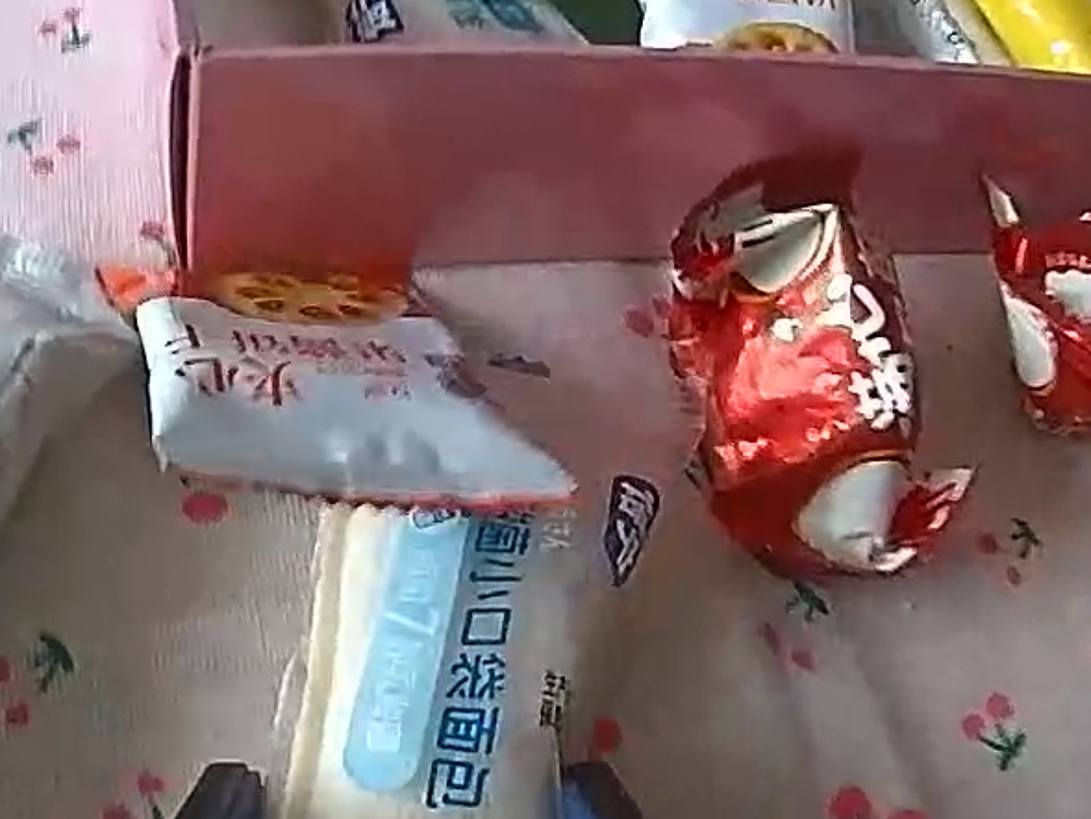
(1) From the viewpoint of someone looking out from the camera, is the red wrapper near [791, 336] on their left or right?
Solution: Right
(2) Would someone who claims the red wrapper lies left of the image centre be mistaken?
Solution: Yes
